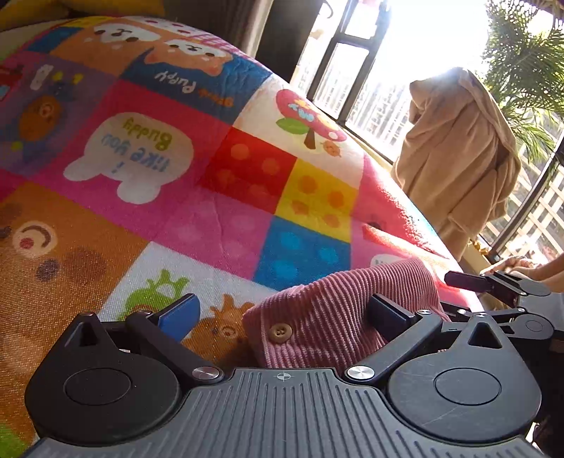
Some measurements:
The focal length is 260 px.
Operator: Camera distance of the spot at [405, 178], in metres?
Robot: 0.844 m.
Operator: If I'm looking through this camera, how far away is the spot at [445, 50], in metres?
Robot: 1.523 m.
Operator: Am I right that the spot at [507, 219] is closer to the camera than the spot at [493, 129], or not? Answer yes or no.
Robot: No.
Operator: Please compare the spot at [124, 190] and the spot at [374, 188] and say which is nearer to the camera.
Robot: The spot at [124, 190].
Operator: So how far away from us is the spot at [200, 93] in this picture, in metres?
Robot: 0.319 m.
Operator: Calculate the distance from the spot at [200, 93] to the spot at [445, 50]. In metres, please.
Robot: 2.376 m.
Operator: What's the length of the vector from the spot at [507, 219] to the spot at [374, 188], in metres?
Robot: 1.799 m.
